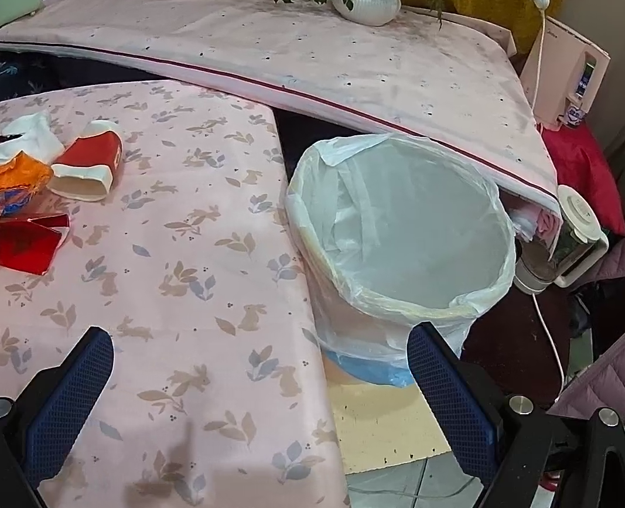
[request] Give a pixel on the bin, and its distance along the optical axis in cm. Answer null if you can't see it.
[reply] (x=401, y=239), 52.2 cm
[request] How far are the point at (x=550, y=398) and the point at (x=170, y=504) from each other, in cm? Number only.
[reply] 69.8
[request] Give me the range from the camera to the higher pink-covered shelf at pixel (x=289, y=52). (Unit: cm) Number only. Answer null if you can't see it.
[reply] 50.6
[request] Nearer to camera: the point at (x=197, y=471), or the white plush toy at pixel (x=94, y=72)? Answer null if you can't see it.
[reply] null
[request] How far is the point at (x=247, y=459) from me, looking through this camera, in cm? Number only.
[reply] 20.7
